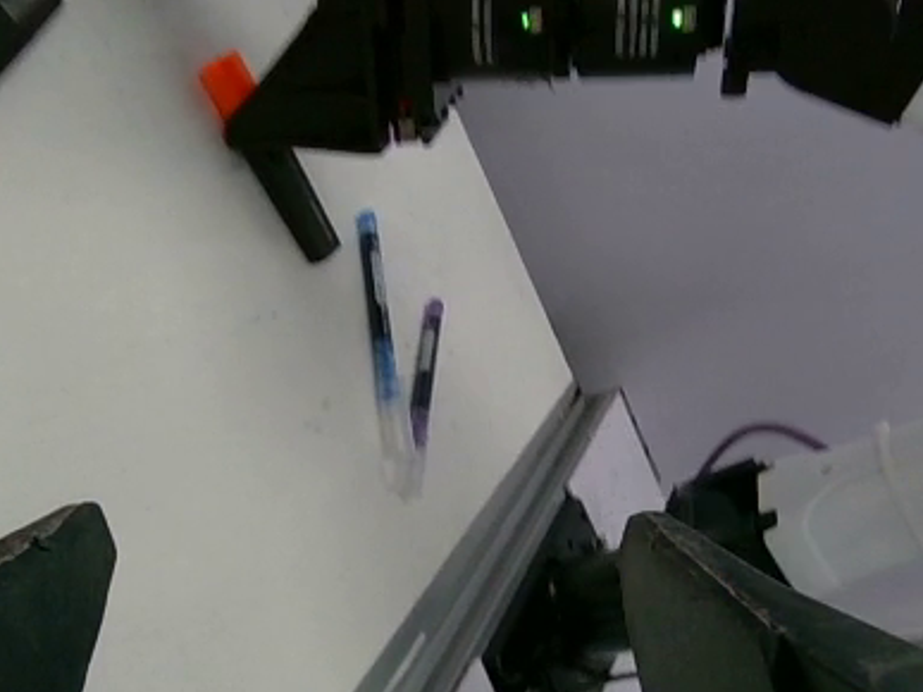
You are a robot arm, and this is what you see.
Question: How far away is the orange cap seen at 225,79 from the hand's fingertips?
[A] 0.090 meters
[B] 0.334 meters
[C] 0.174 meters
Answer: [B] 0.334 meters

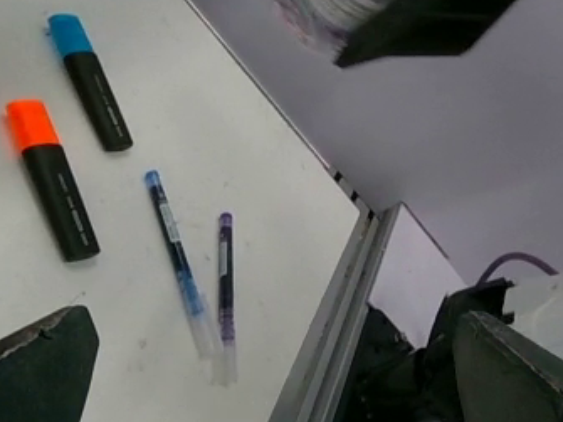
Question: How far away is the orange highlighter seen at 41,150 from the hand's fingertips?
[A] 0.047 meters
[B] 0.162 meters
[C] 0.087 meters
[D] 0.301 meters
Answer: [D] 0.301 meters

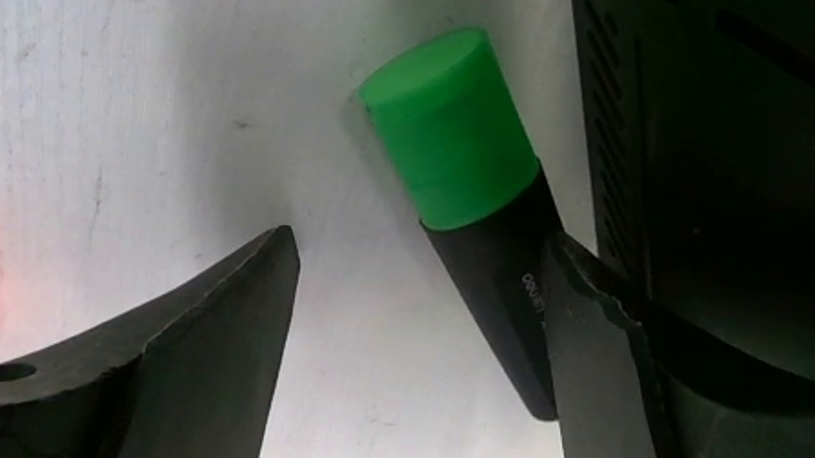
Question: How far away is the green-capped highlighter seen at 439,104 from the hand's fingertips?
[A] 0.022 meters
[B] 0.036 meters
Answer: [B] 0.036 meters

